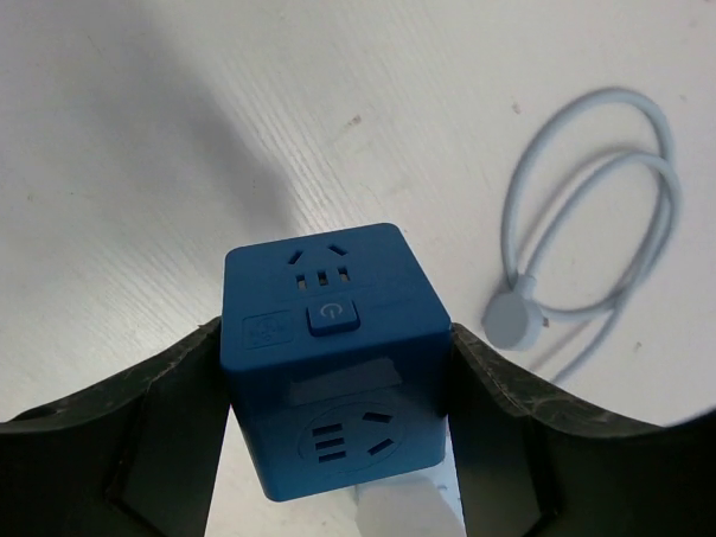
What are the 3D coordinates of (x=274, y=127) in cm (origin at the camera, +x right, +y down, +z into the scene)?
(-4.1, -6.9, 22.9)

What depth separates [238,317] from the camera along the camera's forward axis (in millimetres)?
124

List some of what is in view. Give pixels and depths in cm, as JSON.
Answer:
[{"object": "blue cube socket", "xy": [333, 370], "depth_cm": 11.5}]

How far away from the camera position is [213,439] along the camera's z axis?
12.1 centimetres

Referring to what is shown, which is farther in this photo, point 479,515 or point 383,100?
point 383,100

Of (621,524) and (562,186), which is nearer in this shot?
(621,524)

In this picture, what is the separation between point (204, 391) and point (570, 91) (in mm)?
275

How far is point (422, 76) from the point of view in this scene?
247mm

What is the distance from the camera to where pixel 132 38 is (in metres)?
0.197

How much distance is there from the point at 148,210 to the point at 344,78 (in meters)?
0.115

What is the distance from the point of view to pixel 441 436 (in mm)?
139

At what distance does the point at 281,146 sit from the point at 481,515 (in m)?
0.188

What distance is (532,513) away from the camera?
69mm

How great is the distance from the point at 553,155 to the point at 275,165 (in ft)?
0.578

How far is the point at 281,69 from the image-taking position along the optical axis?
0.726ft

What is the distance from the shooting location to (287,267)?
0.466ft

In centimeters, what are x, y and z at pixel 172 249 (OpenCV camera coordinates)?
(-9.2, -0.9, 23.0)

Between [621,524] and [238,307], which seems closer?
[621,524]
